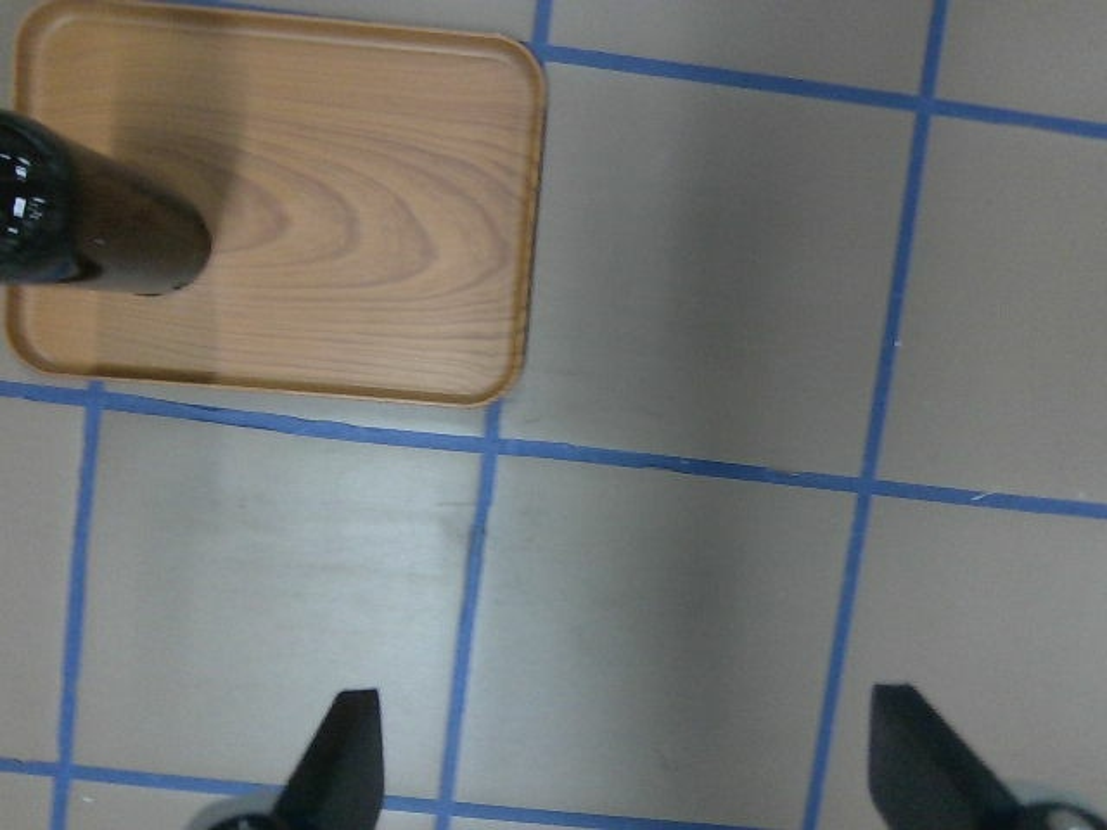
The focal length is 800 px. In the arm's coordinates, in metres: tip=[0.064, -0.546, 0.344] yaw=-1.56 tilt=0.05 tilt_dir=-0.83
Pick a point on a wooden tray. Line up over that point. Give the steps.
Wooden tray: pixel (355, 159)
Going straight down, the gripper lands at: (556, 470)
Error right in the image ≈ -0.120 m
Error up in the image ≈ 0.191 m
Image right, in the arm's axes = (cos(yaw), sin(yaw)) = (cos(-1.56), sin(-1.56)) = (0.011, -1.000)
Image up, in the arm's axes = (-sin(yaw), cos(yaw)) = (1.000, 0.011)
Move = error right × image right + error up × image up = -0.120 × (0.011, -1.000) + 0.191 × (1.000, 0.011) = (0.190, 0.122) m
New position = tip + move = (0.064, -0.546) + (0.190, 0.122) = (0.254, -0.424) m
Distance to move = √(0.190² + 0.122²) = 0.226 m
Already lined up (within 0.02 m)? 0.226 ≥ 0.02, so no
